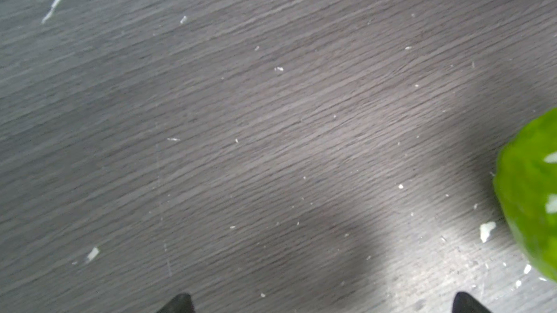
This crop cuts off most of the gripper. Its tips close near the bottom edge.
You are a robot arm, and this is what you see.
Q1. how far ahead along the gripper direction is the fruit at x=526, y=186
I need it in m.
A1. 0.026 metres

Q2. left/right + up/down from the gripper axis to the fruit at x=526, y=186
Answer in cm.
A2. 8.2 centimetres right, 3.2 centimetres up

